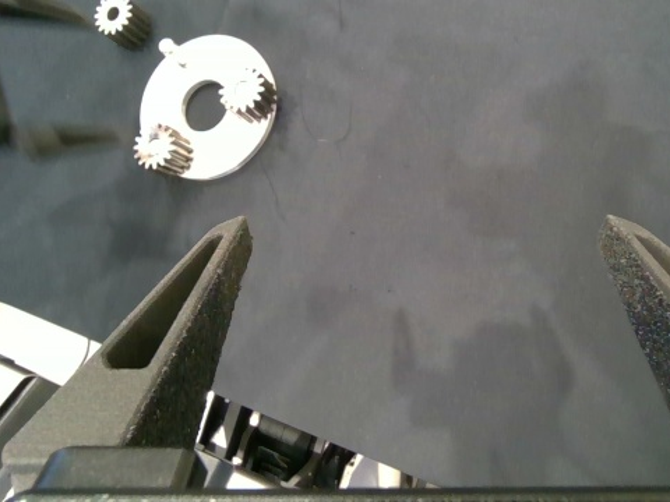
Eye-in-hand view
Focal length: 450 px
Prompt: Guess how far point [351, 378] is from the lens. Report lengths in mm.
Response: Looks like 366 mm.

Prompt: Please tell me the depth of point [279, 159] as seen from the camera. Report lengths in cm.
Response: Roughly 41.0 cm from the viewpoint.

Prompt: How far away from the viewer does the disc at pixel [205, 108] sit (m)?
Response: 0.439 m.

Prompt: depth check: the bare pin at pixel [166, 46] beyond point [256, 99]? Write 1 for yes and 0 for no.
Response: 1

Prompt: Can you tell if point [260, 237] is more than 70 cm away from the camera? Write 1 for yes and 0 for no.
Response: 0

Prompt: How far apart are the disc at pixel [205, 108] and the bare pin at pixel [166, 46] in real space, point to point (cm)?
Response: That's roughly 6.6 cm.

